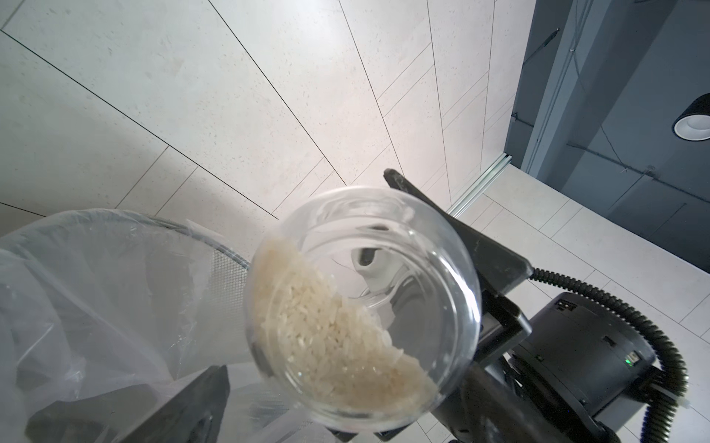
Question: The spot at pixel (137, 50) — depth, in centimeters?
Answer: 23.3 centimeters

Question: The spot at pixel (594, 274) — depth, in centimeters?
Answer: 67.7 centimeters

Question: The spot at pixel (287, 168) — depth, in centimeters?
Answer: 39.5 centimeters

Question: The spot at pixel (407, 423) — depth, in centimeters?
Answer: 8.4 centimeters

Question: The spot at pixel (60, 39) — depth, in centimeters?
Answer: 20.6 centimeters

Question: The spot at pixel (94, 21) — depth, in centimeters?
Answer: 21.1 centimeters

